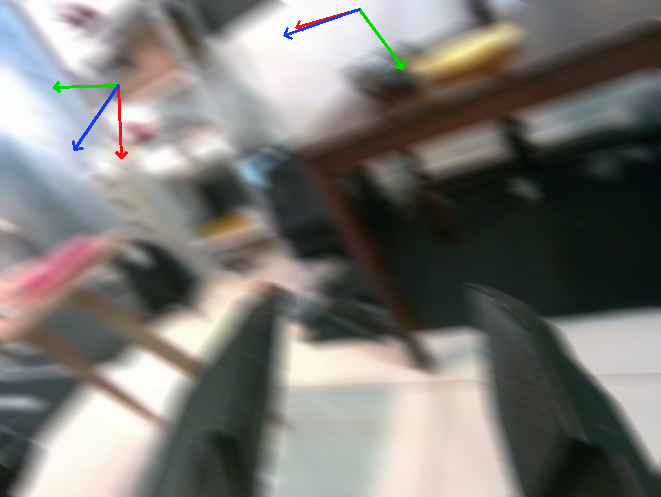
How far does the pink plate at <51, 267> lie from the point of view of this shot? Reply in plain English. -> It's 93.8 cm away.
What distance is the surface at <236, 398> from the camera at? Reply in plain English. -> It's about 7.0 cm away.
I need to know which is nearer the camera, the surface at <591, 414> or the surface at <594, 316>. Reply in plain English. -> The surface at <591, 414>.
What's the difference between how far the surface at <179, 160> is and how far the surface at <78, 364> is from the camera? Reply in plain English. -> Something like 64.7 cm.
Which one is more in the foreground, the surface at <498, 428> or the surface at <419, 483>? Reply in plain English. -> The surface at <498, 428> is nearer.
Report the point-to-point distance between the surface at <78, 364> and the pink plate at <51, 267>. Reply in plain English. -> About 39.6 cm, straight-line.
